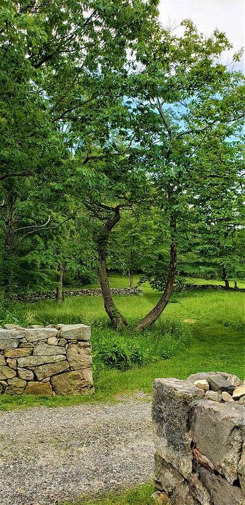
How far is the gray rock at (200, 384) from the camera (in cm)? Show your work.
Endpoints: (194, 382), (209, 389)
Actual span ≈ 18.1 cm
Span in the image = √((209 - 194)² + (389 - 382)²) = 17 px
Focal length ≈ 350 px
Distance from the camera = focal length × actual span / span in the image = 350 × 18.1 / 17 = 372.6 cm
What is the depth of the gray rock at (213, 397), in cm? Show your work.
Endpoints: (204, 394), (221, 398)
Actual span ≈ 17.5 cm
Span in the image = √((221 - 204)² + (398 - 394)²) = 17 px
Distance from the camera = focal length × actual span / span in the image = 350 × 17.5 / 17 = 360.3 cm
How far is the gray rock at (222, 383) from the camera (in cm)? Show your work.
Endpoints: (207, 381), (234, 386)
Actual span ≈ 28.5 cm
Span in the image = √((234 - 207)² + (386 - 381)²) = 27 px
Distance from the camera = focal length × actual span / span in the image = 350 × 28.5 / 27 = 369.4 cm
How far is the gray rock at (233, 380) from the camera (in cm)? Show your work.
Endpoints: (227, 373), (241, 384)
Actual span ≈ 18.6 cm
Span in the image = √((241 - 227)² + (384 - 373)²) = 18 px
Distance from the camera = focal length × actual span / span in the image = 350 × 18.6 / 18 = 361.7 cm
